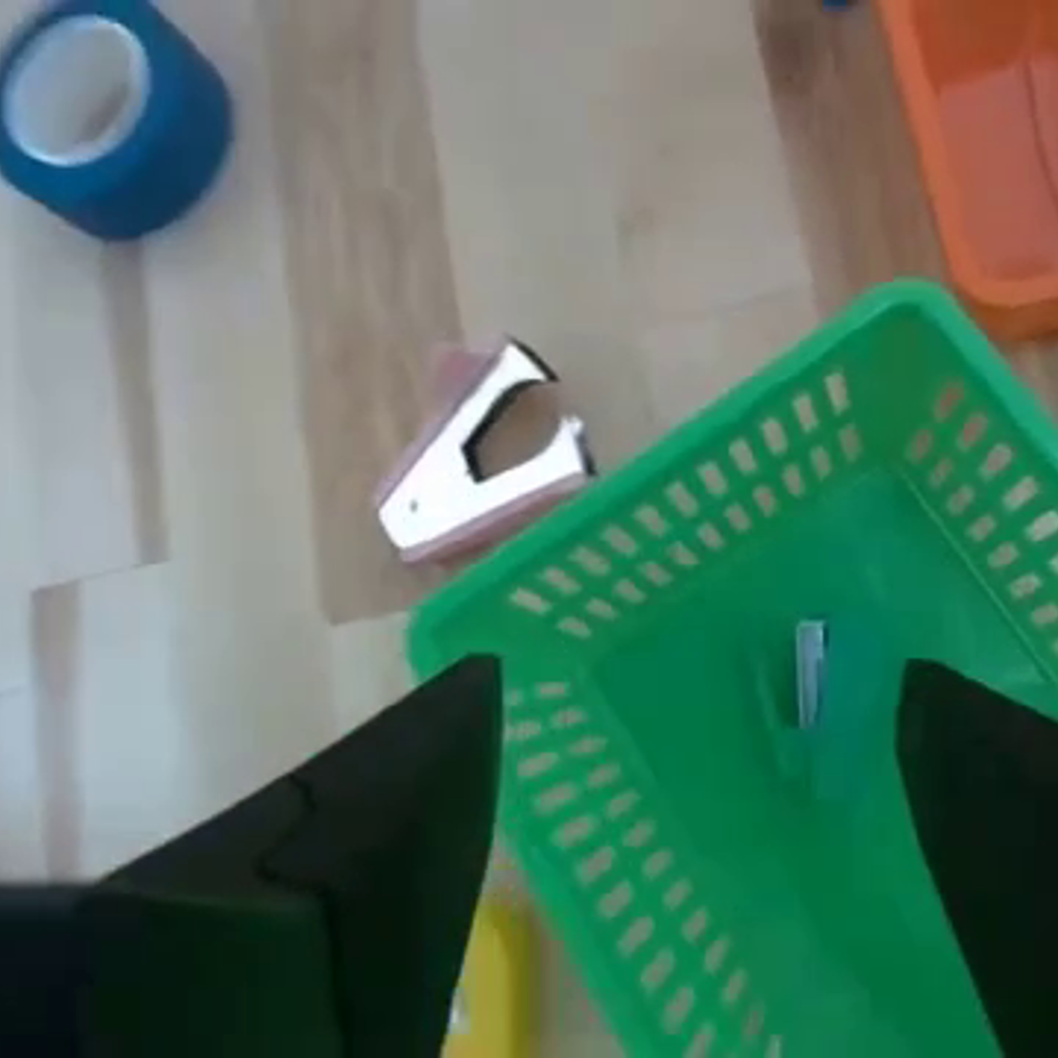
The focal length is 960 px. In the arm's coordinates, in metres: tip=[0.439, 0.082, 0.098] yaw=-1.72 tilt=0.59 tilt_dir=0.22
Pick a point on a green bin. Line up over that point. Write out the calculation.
Green bin: at (847, 677)
Spot straight below the gripper: (774, 707)
Gap right in the picture ≈ 0.015 m
Gap up in the picture ≈ 0.006 m
Picture right, in the arm's axes = (cos(yaw), sin(yaw)) = (cos(-1.72), sin(-1.72)) = (-0.149, -0.989)
Picture up, in the arm's axes = (-sin(yaw), cos(yaw)) = (0.989, -0.149)
Move = gap right · picture right + gap up · picture up = 0.015 · (-0.149, -0.989) + 0.006 · (0.989, -0.149) = (0.004, -0.016) m
Target = tip + move = (0.439, 0.082) + (0.004, -0.016) = (0.443, 0.066) m
Length of the move = √(0.004² + (-0.016)²) = 0.016 m
Lined up already (within 0.02 m)? 0.016 < 0.02, so yes
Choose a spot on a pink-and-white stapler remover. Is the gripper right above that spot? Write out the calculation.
Pink-and-white stapler remover: at (442, 495)
Spot straight below the gripper: (774, 707)
Gap right in the picture ≈ -0.075 m
Gap up in the picture ≈ 0.048 m
Picture right, in the arm's axes = (cos(yaw), sin(yaw)) = (cos(-1.72), sin(-1.72)) = (-0.149, -0.989)
Picture up, in the arm's axes = (-sin(yaw), cos(yaw)) = (0.989, -0.149)
Move = gap right · picture right + gap up · picture up = -0.075 · (-0.149, -0.989) + 0.048 · (0.989, -0.149) = (0.059, 0.067) m
Target = tip + move = (0.439, 0.082) + (0.059, 0.067) = (0.498, 0.149) m
Length of the move = √(0.059² + 0.067²) = 0.089 m
Lined up (within 0.02 m)? 0.089 ≥ 0.02, so no
